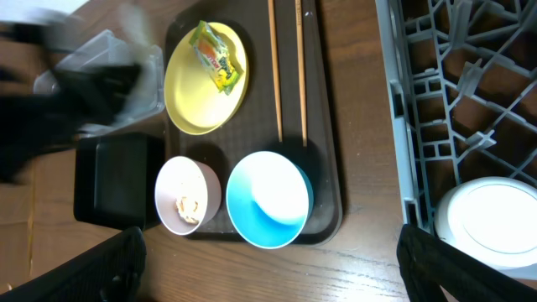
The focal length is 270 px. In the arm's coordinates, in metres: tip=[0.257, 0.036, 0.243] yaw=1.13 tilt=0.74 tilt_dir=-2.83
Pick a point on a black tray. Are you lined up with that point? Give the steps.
Black tray: pixel (247, 135)
Where the gripper would land, going straight down: (384, 197)
Gap right in the image ≈ -0.191 m
Gap up in the image ≈ 0.084 m
Image right, in the arm's axes = (cos(yaw), sin(yaw)) = (cos(1.13), sin(1.13)) = (0.427, 0.904)
Image up, in the arm's axes = (-sin(yaw), cos(yaw)) = (-0.904, 0.427)
Move = gap right · image right + gap up · image up = -0.191 · (0.427, 0.904) + 0.084 · (-0.904, 0.427) = (-0.157, -0.137) m
Goal = tip + move = (0.257, 0.036) + (-0.157, -0.137) = (0.100, -0.101) m
Distance to move = √((-0.157)² + (-0.137)²) = 0.208 m
Lined up (within 0.02 m)? 0.208 ≥ 0.02, so no
